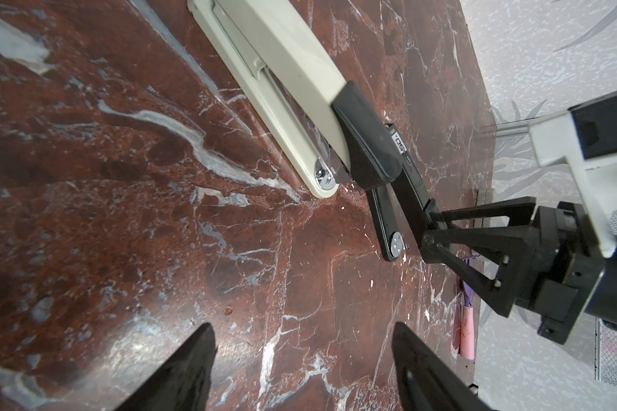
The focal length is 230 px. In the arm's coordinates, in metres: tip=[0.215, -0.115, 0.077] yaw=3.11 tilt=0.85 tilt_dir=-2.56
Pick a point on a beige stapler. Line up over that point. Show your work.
Beige stapler: at (280, 71)
Where the gripper would land: (223, 289)
Error right in the picture ≈ 0.015 m
Error up in the picture ≈ 0.119 m
Picture right, in the arm's axes = (cos(yaw), sin(yaw)) = (cos(3.11), sin(3.11)) = (-1.000, 0.032)
Picture up, in the arm's axes = (-sin(yaw), cos(yaw)) = (-0.032, -1.000)
Move = error right * picture right + error up * picture up = 0.015 * (-1.000, 0.032) + 0.119 * (-0.032, -1.000) = (-0.019, -0.119) m
Goal = tip + move = (0.215, -0.115) + (-0.019, -0.119) = (0.196, -0.234) m
Distance to move = sqrt((-0.019)^2 + (-0.119)^2) = 0.121 m
Already lined up (within 0.02 m)? 0.121 >= 0.02, so no
